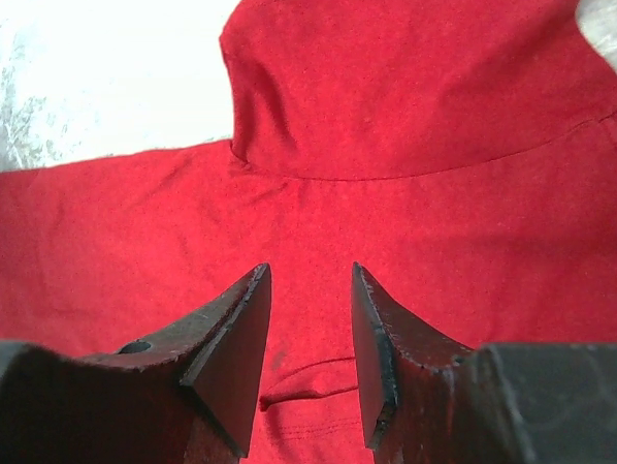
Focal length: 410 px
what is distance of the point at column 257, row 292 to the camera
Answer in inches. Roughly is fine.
5 inches, roughly.
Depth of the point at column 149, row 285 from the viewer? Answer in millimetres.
The depth is 313 millimetres.
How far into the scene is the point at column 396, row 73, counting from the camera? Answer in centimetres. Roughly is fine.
About 22 centimetres.
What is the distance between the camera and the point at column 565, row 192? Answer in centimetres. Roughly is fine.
Roughly 20 centimetres.
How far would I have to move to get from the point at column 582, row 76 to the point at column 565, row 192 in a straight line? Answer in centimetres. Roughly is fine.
I'd say 6 centimetres.
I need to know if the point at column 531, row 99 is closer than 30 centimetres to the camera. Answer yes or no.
yes
